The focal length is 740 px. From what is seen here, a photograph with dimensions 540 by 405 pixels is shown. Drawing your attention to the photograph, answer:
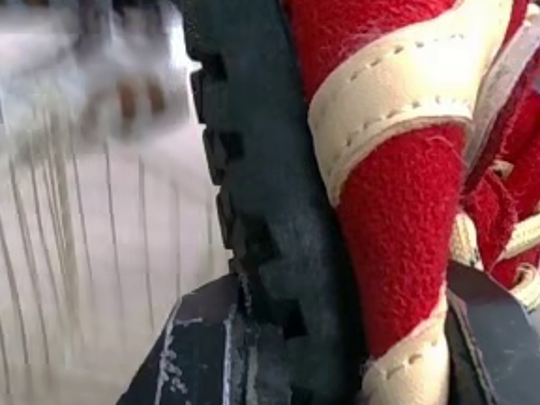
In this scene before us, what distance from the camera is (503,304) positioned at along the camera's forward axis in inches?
3.02

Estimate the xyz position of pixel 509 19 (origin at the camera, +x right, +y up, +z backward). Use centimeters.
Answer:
(2.8, 2.1, -8.7)

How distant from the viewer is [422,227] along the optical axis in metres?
0.069

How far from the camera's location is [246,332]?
0.248 ft

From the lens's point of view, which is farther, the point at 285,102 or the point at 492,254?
the point at 492,254

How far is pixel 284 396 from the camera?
0.223ft

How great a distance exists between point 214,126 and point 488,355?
3.6cm

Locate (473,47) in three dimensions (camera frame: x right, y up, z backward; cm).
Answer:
(2.1, 1.6, -7.9)

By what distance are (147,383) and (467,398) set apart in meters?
0.029

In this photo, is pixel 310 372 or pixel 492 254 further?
pixel 492 254

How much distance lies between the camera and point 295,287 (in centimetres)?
7.3

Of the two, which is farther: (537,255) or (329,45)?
(537,255)

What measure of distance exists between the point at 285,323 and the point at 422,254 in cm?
1.6

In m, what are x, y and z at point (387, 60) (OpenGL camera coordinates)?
(0.012, 0.014, -0.075)

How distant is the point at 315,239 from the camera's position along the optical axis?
7.4 cm

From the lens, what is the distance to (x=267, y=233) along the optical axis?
0.249ft

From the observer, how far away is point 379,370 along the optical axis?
2.62 inches

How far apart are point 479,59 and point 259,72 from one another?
0.92 inches

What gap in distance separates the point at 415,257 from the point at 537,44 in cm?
5.0

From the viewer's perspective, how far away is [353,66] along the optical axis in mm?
76
